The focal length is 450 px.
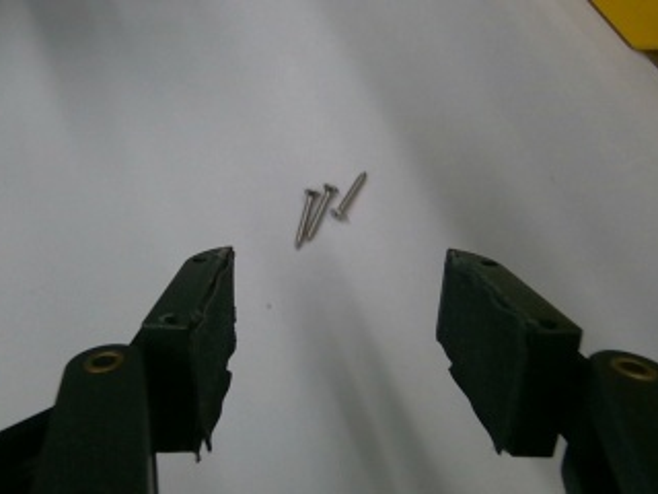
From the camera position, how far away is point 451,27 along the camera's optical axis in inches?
8.67

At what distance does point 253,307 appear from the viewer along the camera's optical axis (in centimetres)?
17.0

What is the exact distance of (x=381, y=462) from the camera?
0.151 m

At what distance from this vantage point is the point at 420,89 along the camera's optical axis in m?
0.207

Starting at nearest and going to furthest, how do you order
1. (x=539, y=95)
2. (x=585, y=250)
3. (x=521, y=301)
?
(x=521, y=301)
(x=585, y=250)
(x=539, y=95)

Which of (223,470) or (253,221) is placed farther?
(253,221)

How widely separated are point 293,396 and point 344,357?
0.023 m

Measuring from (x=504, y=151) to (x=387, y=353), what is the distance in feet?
0.327

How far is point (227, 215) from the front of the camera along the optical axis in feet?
0.606

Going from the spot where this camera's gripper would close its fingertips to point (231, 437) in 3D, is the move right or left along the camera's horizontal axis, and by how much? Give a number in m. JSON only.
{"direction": "left", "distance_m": 0.034}

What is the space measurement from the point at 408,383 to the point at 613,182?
118 mm

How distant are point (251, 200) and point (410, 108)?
0.082 m

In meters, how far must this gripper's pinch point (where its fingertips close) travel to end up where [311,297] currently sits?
0.061

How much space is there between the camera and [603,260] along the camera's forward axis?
17.7 centimetres

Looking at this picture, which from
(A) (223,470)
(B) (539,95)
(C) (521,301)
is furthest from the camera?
(B) (539,95)

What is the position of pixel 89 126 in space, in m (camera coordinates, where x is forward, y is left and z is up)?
(0.201, 0.113, 0.057)

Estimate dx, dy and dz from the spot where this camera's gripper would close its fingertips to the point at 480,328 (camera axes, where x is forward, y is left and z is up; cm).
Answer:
(-2.9, -2.8, -0.8)

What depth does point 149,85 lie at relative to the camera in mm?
210

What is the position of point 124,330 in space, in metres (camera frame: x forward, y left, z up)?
(0.167, 0.079, -0.032)

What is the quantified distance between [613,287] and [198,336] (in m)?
0.162

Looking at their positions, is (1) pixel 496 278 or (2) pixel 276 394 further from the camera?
(2) pixel 276 394

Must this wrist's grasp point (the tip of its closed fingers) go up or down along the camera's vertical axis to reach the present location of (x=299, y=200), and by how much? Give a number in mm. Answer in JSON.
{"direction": "up", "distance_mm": 26}

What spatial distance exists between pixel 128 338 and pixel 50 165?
0.303ft

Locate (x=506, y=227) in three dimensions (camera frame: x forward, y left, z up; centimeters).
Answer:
(18.2, -6.9, 0.8)

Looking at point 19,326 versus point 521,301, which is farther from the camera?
point 19,326

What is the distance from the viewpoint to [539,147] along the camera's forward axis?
19.5 centimetres

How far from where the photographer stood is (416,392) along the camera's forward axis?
159mm
